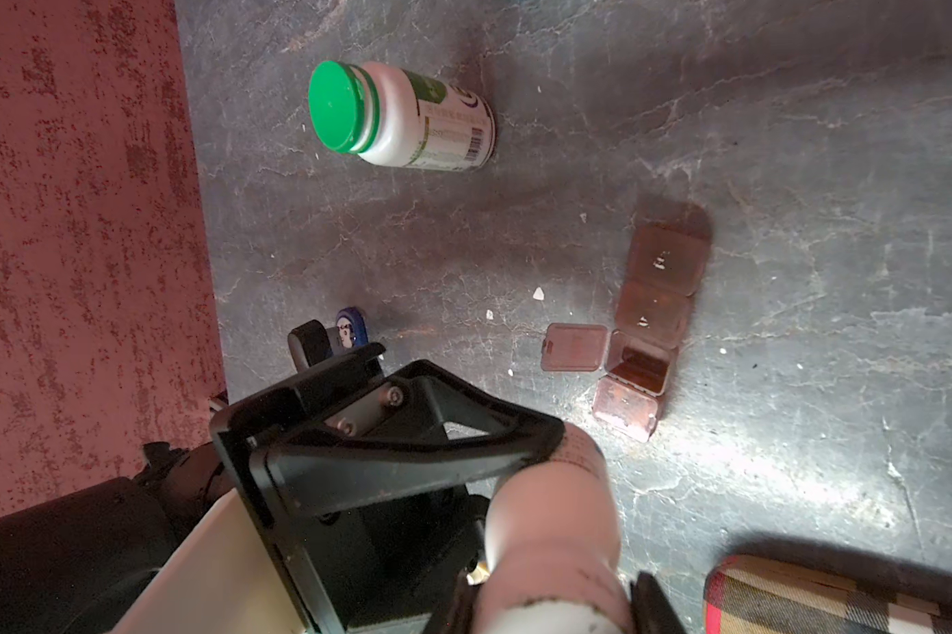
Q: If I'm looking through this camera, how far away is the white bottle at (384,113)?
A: About 24.3 centimeters.
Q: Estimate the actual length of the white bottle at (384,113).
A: Around 11.0 centimeters, longest side.
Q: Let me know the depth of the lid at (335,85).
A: Depth: 23.3 centimeters.
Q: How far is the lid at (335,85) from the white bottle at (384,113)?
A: Around 2.5 centimeters.
